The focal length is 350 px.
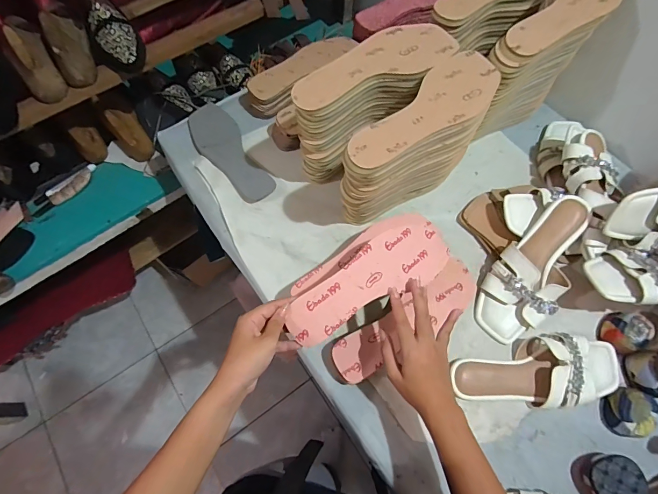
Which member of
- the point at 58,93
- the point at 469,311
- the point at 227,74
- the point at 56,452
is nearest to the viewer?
the point at 469,311

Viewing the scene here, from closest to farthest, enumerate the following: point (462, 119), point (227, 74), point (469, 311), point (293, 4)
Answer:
point (462, 119), point (469, 311), point (293, 4), point (227, 74)

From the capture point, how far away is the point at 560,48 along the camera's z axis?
0.484 meters

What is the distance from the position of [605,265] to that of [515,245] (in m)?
0.121

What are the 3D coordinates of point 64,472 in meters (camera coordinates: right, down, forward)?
(-0.863, 0.734, 1.126)

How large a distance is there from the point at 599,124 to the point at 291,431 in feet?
3.759

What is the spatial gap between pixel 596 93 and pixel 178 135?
765 millimetres

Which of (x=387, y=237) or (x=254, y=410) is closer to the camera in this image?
(x=387, y=237)

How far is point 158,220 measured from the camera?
45.10 inches

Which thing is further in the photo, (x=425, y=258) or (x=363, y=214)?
(x=363, y=214)

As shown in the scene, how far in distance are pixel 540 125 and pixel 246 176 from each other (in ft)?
1.878

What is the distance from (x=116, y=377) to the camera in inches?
47.19

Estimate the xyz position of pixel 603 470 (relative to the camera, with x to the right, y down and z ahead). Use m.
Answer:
(0.338, 0.274, 0.425)

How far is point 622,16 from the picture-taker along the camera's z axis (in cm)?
56.3

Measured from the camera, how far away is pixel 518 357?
50.0 cm

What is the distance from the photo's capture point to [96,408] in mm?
1166

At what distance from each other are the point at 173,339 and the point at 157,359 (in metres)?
0.087

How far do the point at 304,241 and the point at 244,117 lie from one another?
293 mm

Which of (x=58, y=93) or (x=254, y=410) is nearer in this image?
(x=58, y=93)

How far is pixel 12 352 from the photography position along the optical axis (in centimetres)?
94.8

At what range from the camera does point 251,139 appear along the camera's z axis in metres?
0.658

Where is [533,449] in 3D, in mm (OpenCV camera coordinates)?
(273, 270, 462)

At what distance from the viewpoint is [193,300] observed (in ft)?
4.110
